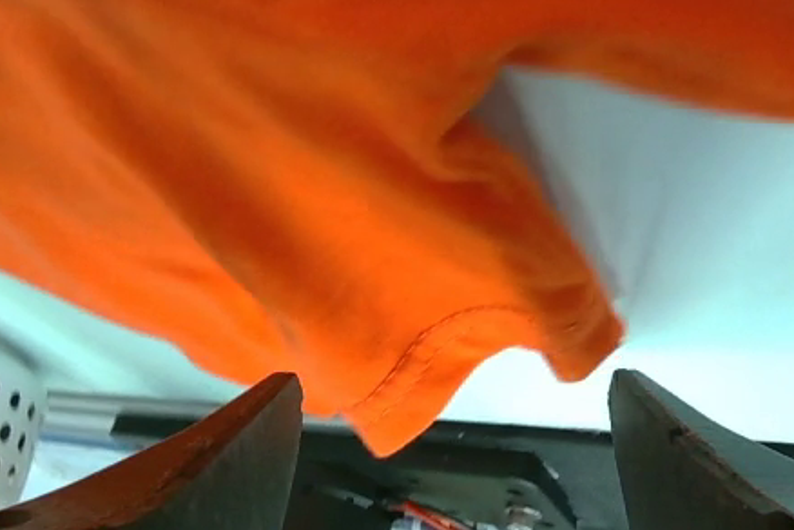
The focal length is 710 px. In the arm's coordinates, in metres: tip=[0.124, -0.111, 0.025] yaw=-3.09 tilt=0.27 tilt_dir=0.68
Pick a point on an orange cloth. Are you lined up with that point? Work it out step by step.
Orange cloth: pixel (178, 88)
Spot straight below the gripper: (461, 327)
Error right in the picture ≈ -0.048 m
Error up in the picture ≈ 0.057 m
Picture right, in the arm's axes = (cos(yaw), sin(yaw)) = (cos(-3.09), sin(-3.09)) = (-0.999, -0.052)
Picture up, in the arm's axes = (-sin(yaw), cos(yaw)) = (0.052, -0.999)
Move = error right × picture right + error up × picture up = -0.048 × (-0.999, -0.052) + 0.057 × (0.052, -0.999) = (0.051, -0.054) m
Goal = tip + move = (0.124, -0.111) + (0.051, -0.054) = (0.175, -0.165) m
Distance to move = √(0.051² + (-0.054)²) = 0.074 m
Lined up (within 0.02 m)? 0.074 ≥ 0.02, so no
